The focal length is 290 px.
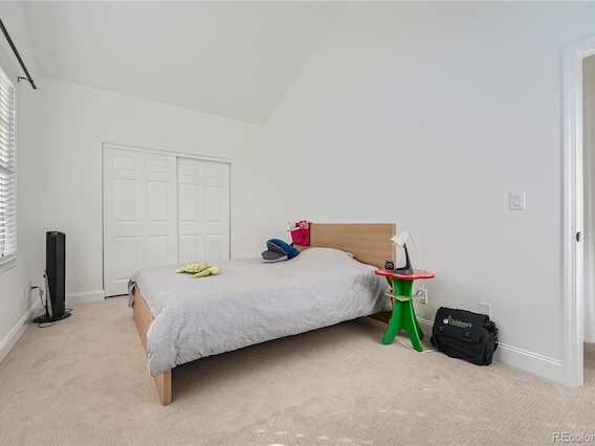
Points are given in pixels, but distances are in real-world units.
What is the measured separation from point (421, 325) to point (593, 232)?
1.68 meters

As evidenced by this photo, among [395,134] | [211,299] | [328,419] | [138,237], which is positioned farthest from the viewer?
[138,237]

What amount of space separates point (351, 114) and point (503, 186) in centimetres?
168

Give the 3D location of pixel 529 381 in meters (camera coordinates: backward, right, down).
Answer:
(-1.81, 1.38, 0.94)

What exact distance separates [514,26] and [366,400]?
2.52 meters

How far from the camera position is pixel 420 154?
8.38 feet

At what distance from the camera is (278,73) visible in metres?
4.03

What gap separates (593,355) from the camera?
2144 millimetres

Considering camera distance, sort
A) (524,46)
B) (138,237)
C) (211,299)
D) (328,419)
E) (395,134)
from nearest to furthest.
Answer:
1. (328,419)
2. (211,299)
3. (524,46)
4. (395,134)
5. (138,237)

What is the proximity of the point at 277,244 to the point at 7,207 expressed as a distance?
2279mm

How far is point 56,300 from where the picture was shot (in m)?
2.68

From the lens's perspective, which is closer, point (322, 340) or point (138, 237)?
point (322, 340)

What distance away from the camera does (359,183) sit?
122 inches

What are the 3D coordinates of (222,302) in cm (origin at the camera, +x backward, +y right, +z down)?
(-167, -44, 46)

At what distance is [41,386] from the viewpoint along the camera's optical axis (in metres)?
1.59

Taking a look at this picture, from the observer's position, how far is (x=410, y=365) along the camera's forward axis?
6.38ft

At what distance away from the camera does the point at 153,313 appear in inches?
65.4

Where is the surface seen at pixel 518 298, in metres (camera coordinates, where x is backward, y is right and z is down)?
(-2.00, 1.45, 0.50)

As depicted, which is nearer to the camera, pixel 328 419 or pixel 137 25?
pixel 328 419

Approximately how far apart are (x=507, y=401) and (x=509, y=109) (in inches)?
70.4

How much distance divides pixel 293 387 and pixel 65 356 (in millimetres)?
1617

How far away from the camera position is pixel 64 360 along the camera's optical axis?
6.24 ft
